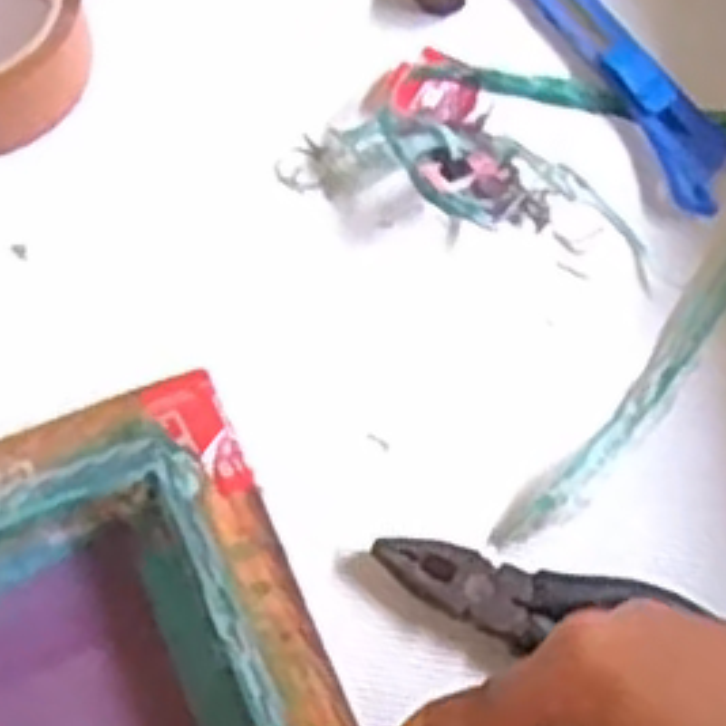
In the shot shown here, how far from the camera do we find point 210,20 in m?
0.62

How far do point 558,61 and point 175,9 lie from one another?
0.519ft

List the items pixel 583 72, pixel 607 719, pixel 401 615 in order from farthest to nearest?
pixel 583 72, pixel 401 615, pixel 607 719

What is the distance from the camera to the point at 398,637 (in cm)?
55.1

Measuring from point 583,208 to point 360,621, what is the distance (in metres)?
0.18

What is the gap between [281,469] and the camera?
56.9 cm

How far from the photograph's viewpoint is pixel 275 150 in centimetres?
60.9

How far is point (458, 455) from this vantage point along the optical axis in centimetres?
57.5

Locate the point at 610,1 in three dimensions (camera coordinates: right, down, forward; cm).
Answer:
(10.7, -15.6, 65.6)

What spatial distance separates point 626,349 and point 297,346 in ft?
0.41

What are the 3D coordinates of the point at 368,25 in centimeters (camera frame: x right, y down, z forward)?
(0.2, -13.9, 62.5)

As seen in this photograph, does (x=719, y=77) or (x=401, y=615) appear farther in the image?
(x=719, y=77)

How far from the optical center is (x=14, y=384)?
57.3 centimetres

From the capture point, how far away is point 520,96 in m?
0.62

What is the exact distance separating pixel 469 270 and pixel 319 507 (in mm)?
111

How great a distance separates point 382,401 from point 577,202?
0.11m

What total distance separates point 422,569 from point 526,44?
8.79 inches

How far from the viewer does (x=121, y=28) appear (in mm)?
612

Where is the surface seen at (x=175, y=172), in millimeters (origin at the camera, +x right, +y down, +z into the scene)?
(-74, -75, 601)

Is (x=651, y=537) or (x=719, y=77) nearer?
(x=651, y=537)

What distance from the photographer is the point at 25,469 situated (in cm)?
52.6

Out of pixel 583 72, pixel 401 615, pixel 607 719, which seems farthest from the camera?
pixel 583 72
